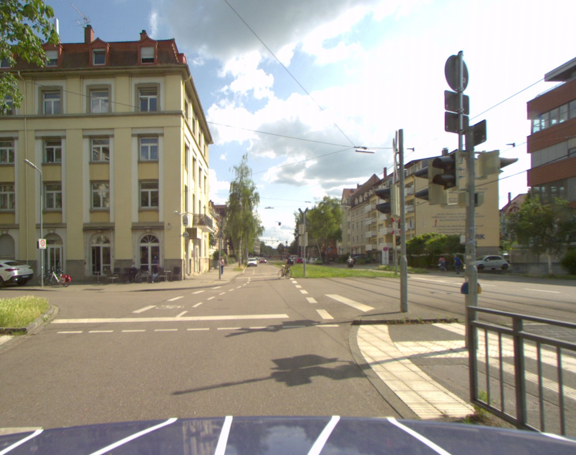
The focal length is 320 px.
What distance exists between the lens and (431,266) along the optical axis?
39109 millimetres

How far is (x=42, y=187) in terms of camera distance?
2114 cm

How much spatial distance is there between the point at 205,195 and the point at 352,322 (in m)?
28.8

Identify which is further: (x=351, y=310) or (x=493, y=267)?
(x=493, y=267)

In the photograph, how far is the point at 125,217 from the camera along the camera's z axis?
2116 cm

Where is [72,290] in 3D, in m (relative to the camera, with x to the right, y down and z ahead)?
(-12.78, 3.63, 16.40)

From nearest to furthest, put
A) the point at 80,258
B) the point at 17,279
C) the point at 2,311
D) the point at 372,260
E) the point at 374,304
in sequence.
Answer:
1. the point at 2,311
2. the point at 374,304
3. the point at 17,279
4. the point at 80,258
5. the point at 372,260

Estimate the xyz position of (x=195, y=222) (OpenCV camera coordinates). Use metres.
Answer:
(-8.09, -0.45, 26.35)

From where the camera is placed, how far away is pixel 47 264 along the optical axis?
69.3ft

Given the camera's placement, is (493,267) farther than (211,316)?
Yes

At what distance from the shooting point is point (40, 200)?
69.0ft

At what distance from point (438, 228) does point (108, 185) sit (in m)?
41.5

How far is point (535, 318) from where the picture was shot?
9432mm

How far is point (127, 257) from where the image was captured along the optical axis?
2094 cm

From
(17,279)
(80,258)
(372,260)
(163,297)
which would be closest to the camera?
(163,297)

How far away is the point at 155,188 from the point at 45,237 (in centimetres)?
908

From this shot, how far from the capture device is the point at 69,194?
20.7 metres

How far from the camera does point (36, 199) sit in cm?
2032

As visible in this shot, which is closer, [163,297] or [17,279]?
[163,297]

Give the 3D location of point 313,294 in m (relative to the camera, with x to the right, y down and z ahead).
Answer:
(0.98, 3.01, 14.29)

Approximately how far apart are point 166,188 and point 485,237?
168 ft

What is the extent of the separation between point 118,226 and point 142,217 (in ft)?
5.94

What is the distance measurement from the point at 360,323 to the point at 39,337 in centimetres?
730
